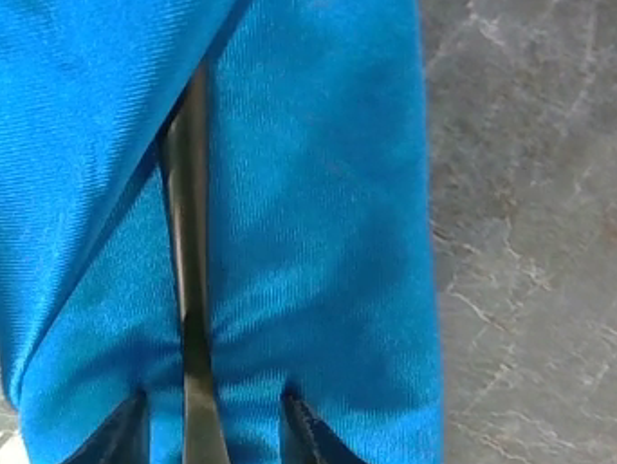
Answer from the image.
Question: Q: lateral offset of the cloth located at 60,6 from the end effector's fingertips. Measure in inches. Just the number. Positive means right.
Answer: -0.9

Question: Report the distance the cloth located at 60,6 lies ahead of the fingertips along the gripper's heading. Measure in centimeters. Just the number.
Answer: 2.9

